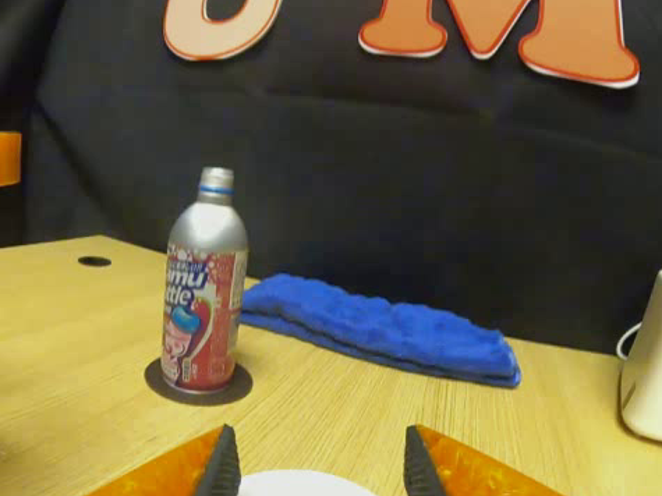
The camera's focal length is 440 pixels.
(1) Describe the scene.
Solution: A bottle stands on a dark round disc on a light tabletop, with a folded blue cloth behind it. A dark curtain-like backdrop with large orange letters hangs at the back. Two gripper fingers and part of a white round object show at the bottom edge.
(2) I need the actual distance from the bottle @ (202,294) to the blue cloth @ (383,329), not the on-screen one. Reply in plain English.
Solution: The blue cloth @ (383,329) lies at a distance from the bottle @ (202,294) of about 254 mm.
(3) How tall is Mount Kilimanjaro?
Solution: About 5,895 metres
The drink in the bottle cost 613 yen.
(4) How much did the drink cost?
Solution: The drink cost 613 yen.
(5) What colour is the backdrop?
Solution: Black or very dark
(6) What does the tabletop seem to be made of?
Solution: It seems to be made of wood or a wood-look laminate.
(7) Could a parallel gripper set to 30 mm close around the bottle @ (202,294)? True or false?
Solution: false
